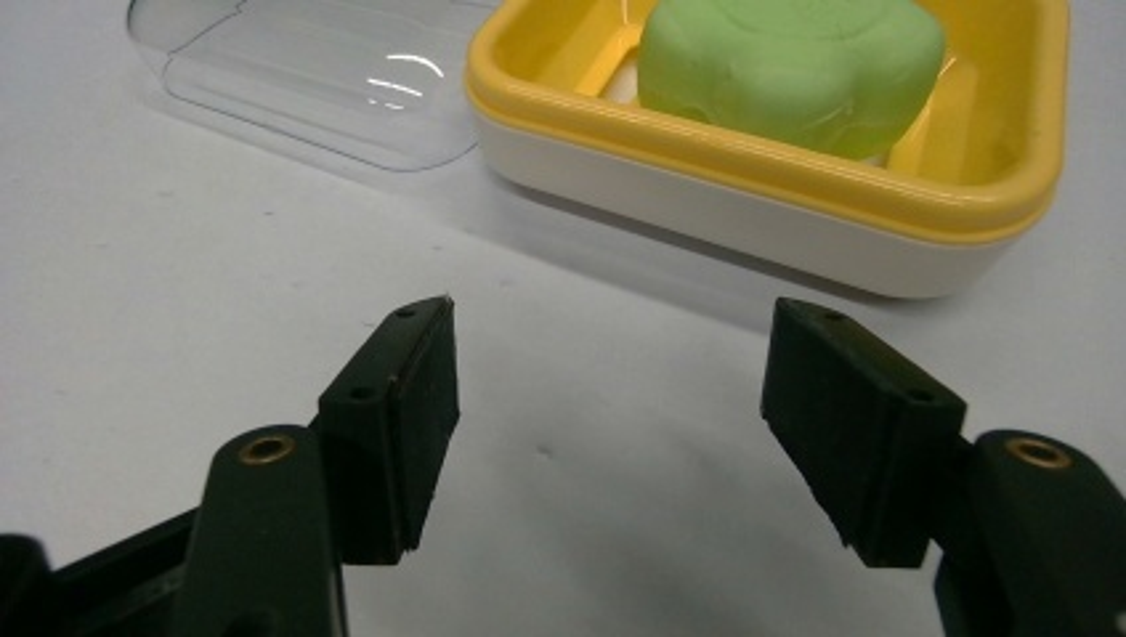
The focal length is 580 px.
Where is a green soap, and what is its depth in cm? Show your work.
Location: (808, 72)
Edges: (638, 79), (933, 79)
Size in the image = 933 − 638 = 295 px
True size ≈ 6.2 cm
Depth = focal length × true size / size in the image = 580 × 6.2 / 295 = 12.2 cm
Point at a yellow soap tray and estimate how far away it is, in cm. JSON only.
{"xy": [896, 224], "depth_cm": 10.9}
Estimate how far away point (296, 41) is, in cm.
21.1
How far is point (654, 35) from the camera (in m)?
0.13
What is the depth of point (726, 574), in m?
0.11
